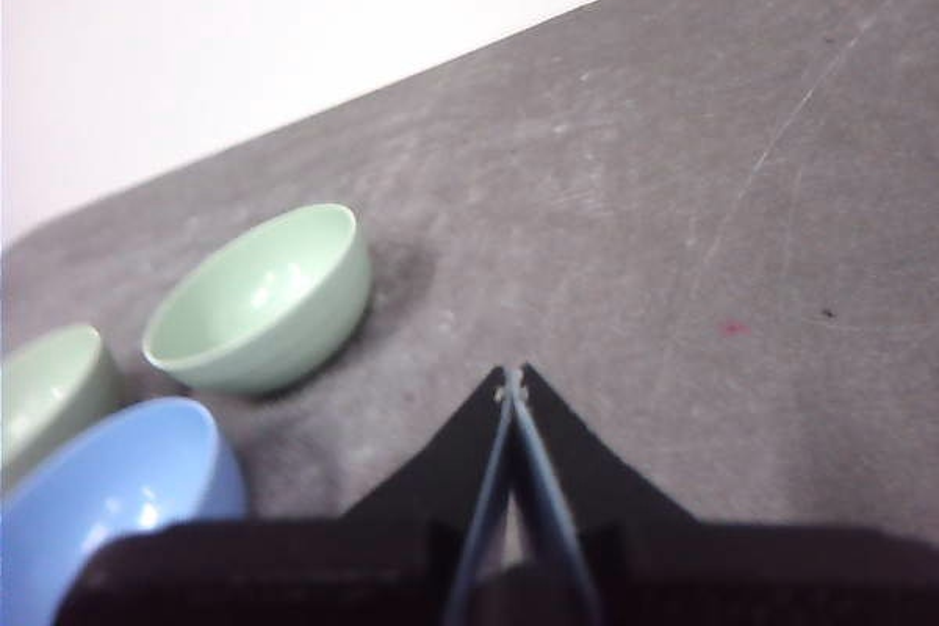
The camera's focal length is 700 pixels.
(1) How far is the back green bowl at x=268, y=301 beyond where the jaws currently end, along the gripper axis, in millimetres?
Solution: In the gripper's forward direction, the gap from the tips to the back green bowl at x=268, y=301 measures 306 mm.
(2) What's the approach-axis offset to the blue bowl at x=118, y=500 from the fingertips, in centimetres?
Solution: Ignoring sideways offset, the blue bowl at x=118, y=500 is ahead of the fingertips along the gripper's axis by 16.0 cm.
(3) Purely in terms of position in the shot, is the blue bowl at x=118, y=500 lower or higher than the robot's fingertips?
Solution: The blue bowl at x=118, y=500 is lower in the shot.
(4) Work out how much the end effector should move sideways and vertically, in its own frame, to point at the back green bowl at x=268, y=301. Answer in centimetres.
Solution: The sideways and vertical offset from the gripper's axis to the back green bowl at x=268, y=301 is 16.0 cm left and 12.8 cm down.
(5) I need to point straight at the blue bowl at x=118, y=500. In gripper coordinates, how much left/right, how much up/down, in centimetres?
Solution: The in-plane displacement from the gripper axis to the blue bowl at x=118, y=500 amounts to 19.0 cm left and 16.4 cm down.
